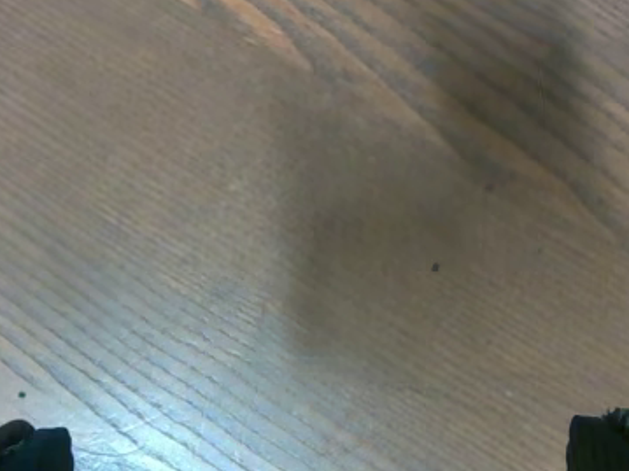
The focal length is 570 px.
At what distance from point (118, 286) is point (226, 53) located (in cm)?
11.5

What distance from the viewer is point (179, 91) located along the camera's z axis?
0.26m

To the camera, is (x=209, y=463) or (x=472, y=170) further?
(x=472, y=170)

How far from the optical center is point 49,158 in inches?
9.82

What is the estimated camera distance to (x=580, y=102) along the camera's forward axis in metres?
0.27

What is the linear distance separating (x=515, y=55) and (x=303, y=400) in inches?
7.29

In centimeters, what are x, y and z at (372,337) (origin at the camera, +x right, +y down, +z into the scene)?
(2.5, 4.4, 24.4)

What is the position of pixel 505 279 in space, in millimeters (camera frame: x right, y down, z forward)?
(85, 20, 251)

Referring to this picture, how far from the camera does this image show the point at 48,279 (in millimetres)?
242

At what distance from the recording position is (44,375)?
0.774 feet

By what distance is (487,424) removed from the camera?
24.1 cm

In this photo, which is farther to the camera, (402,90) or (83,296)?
(402,90)

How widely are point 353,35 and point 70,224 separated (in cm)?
15.2

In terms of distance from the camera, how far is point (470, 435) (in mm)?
240

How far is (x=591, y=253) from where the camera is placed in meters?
0.25

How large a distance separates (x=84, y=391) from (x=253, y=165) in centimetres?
11.9

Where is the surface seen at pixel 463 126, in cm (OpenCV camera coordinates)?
(6.8, -4.9, 26.1)

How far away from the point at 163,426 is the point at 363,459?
0.09 metres

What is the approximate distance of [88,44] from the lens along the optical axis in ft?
0.84

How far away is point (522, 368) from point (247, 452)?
123mm
